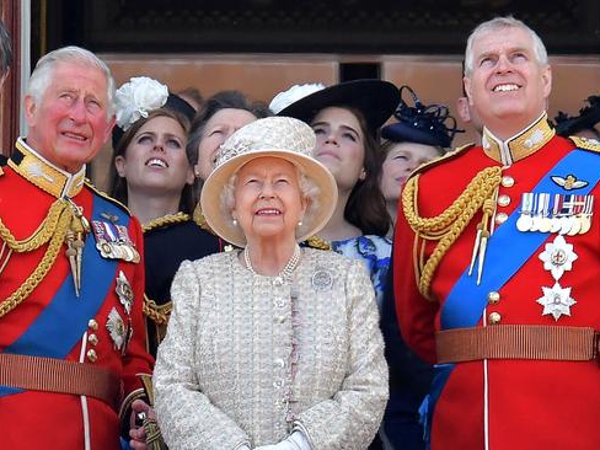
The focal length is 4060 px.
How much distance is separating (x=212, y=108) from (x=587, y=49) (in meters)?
3.56

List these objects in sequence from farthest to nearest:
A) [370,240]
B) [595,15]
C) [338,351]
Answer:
[595,15] > [370,240] > [338,351]

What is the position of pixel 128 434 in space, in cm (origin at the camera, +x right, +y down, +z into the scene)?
(-50, 61, 1173)

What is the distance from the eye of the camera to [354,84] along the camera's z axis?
13.7 metres

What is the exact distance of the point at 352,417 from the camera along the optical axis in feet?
34.4

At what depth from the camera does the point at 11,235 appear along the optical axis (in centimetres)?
1134

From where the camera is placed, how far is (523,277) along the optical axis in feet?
36.7

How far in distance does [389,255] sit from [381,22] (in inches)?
166

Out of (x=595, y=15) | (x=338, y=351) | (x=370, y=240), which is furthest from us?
(x=595, y=15)

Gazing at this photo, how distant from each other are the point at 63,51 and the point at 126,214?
603mm

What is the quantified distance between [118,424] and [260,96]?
5.38 meters

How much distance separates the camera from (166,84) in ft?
55.2

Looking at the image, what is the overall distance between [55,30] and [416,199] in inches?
190

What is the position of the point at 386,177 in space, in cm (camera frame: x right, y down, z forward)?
(30, -16, 1391)

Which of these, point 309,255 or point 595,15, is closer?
point 309,255

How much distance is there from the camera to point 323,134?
44.7 ft

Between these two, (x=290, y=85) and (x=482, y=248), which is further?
(x=290, y=85)

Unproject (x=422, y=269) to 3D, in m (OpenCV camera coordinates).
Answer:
(0.35, 0.13, 11.66)

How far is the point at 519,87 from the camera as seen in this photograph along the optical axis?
37.9 ft

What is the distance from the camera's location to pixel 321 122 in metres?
13.7

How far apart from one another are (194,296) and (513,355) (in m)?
0.92

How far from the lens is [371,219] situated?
44.3ft
